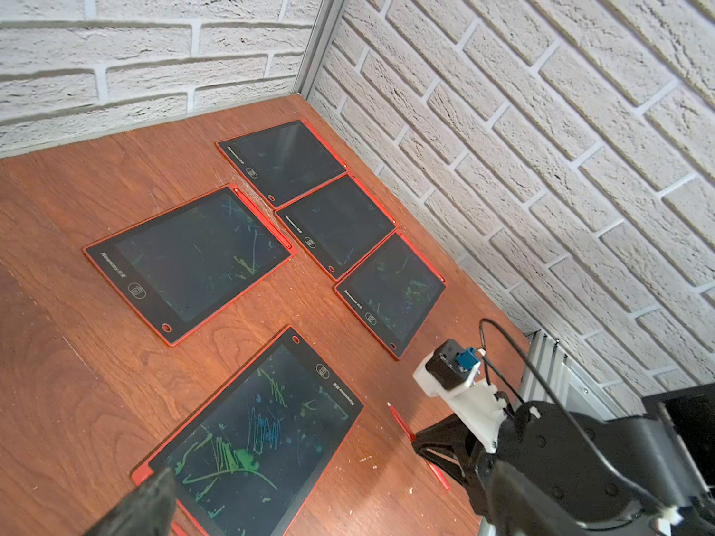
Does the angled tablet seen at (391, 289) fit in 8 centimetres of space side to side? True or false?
False

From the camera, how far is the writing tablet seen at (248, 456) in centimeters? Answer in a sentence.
The distance from the camera to the writing tablet seen at (248, 456) comes out to 33.4 centimetres.

